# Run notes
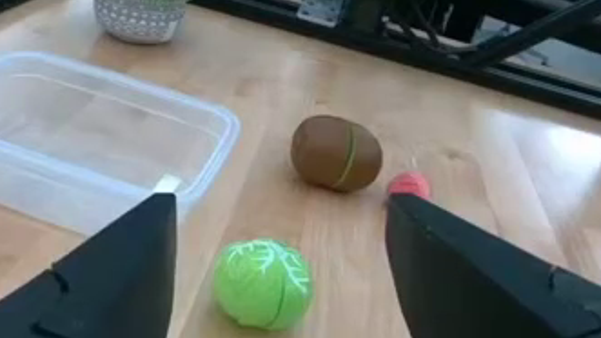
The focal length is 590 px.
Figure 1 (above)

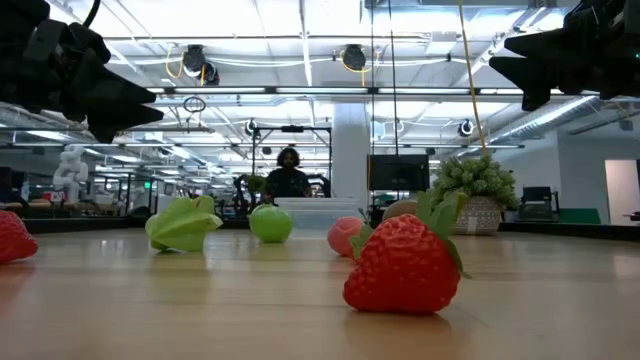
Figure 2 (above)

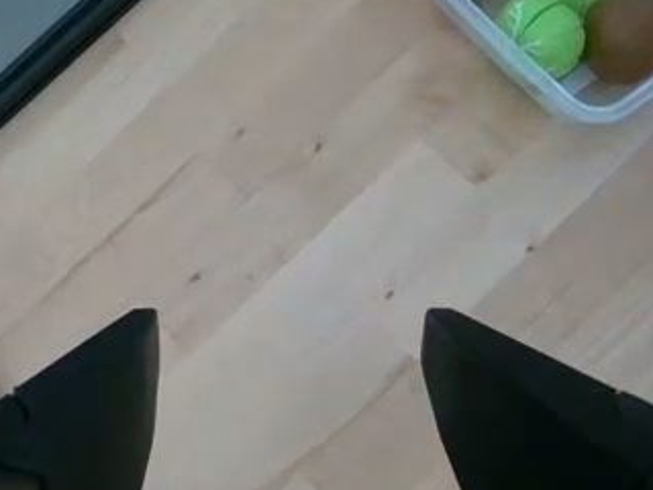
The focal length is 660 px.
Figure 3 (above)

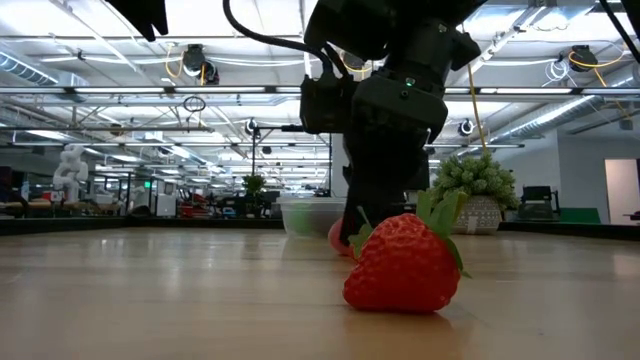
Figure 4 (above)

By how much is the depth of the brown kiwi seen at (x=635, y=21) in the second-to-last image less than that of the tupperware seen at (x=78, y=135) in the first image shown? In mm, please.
70 millimeters

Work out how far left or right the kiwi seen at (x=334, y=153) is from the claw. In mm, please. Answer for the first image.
60 millimeters right

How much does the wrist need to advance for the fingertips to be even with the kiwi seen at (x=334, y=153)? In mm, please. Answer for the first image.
285 millimeters

